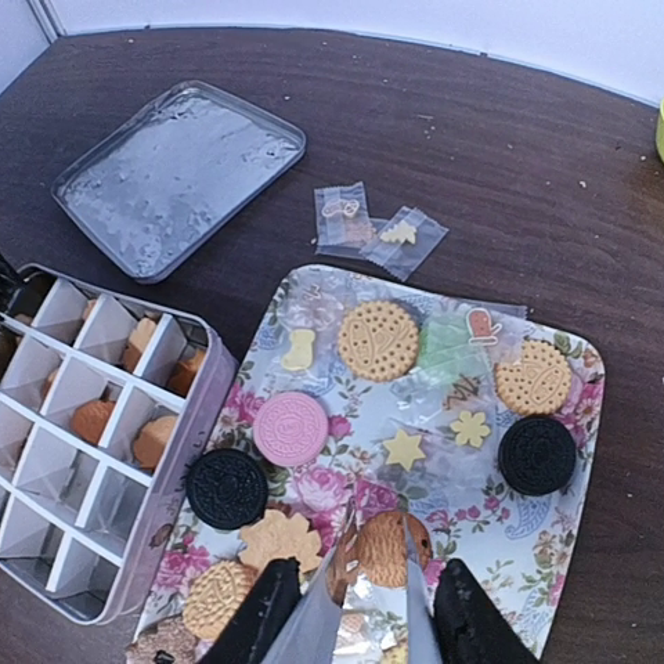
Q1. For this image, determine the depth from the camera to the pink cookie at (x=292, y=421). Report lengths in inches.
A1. 10.5 inches

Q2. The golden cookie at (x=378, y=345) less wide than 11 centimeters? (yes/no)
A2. Yes

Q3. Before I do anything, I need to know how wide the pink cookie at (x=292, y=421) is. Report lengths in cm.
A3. 4.3 centimeters

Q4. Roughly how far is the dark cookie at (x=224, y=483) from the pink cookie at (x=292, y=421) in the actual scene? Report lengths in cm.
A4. 5.4 centimeters

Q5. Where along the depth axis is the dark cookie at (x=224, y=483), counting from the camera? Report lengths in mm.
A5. 239 millimeters

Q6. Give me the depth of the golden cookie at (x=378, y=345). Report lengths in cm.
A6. 27.2 centimeters

